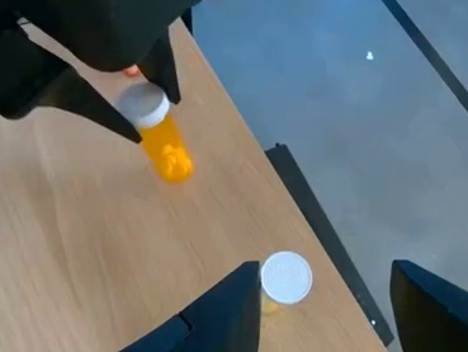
Measured sideways from the fingers, the position of the yellow bottle at (x=286, y=280) is 14 mm to the left.
Counting only the direction the gripper points, the yellow bottle at (x=286, y=280) is ahead of the jaw tips by 82 mm.
